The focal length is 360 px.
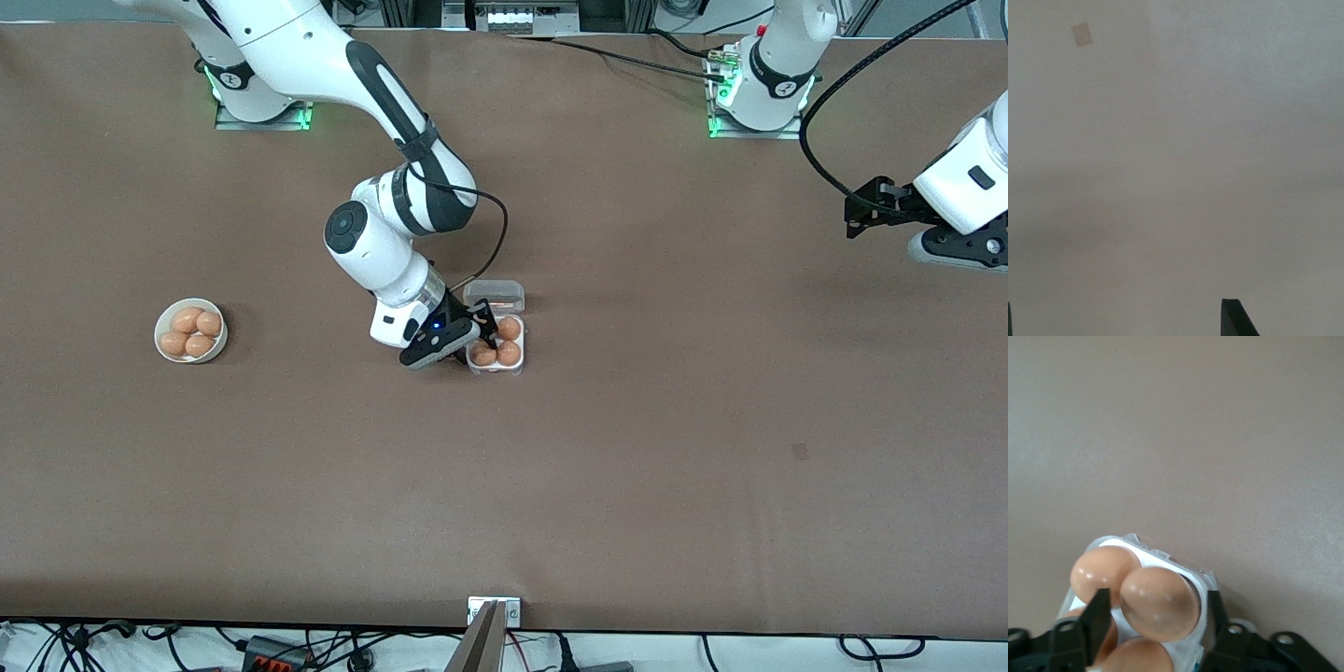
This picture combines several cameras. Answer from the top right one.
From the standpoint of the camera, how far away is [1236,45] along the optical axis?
524mm

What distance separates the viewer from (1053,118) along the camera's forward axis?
1.708 ft

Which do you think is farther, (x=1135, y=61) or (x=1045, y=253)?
(x=1045, y=253)

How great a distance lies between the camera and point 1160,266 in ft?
1.91

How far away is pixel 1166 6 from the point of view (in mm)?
504

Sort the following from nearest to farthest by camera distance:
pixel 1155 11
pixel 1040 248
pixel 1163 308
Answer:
pixel 1155 11 < pixel 1040 248 < pixel 1163 308

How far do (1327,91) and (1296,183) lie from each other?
14.5 centimetres

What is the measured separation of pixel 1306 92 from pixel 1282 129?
64 mm

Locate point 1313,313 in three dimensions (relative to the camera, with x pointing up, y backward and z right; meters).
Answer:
(-0.247, -0.623, 0.233)

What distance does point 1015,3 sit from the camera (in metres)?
0.48

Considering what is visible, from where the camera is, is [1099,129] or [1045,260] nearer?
[1099,129]

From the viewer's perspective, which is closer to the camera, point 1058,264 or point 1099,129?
point 1099,129

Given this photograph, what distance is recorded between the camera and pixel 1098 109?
52.4 centimetres

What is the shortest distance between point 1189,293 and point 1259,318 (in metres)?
0.13

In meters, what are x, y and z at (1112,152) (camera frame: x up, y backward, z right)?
(0.025, -0.538, -0.098)

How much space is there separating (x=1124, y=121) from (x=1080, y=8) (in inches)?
6.72

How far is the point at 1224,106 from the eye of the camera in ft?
1.77

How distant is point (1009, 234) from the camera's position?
55.0cm

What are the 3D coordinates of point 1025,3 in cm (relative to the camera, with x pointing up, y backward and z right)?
(23.4, -48.5, -21.2)

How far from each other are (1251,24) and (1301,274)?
403 mm

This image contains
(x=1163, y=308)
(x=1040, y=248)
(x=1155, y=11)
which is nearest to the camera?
(x=1155, y=11)

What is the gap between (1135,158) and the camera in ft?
1.78

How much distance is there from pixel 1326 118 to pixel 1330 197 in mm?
125
